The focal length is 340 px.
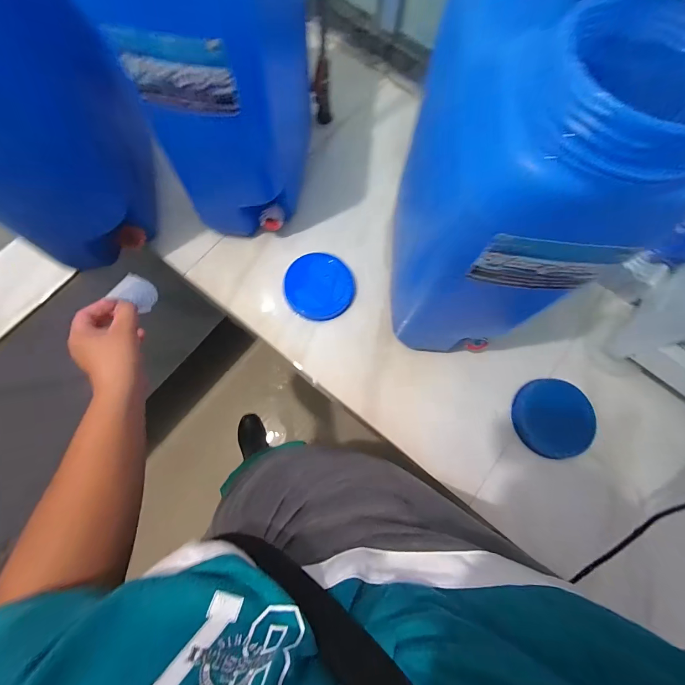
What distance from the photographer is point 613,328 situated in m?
0.552

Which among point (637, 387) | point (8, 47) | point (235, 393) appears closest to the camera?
point (8, 47)

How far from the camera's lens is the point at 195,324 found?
1.089 m

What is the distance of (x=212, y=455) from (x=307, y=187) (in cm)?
118.8

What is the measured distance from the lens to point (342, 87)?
707mm

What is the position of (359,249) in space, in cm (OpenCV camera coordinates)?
(3.0, -16.6, 60.6)

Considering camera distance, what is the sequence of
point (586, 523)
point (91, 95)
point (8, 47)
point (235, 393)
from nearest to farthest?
point (8, 47) → point (91, 95) → point (586, 523) → point (235, 393)

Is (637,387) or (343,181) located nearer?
(637,387)

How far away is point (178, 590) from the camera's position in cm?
21.4

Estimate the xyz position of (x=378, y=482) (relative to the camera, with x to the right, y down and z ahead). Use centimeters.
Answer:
(4.3, 16.9, 40.7)

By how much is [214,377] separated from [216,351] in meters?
0.107

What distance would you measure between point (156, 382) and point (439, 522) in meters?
0.938

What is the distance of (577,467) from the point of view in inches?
19.76

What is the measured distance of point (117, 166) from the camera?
1.593 feet

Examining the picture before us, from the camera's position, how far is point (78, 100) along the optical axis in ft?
1.356

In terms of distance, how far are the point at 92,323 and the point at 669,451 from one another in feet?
2.848

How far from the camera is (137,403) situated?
0.420 m

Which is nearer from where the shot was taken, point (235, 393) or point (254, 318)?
point (254, 318)

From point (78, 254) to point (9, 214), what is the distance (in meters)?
0.098

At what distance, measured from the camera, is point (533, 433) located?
518 millimetres

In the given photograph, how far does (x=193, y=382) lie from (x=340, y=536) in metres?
1.201

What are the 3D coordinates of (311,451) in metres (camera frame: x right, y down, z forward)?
(-0.043, 0.151, 0.469)

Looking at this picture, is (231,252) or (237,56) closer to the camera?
(237,56)
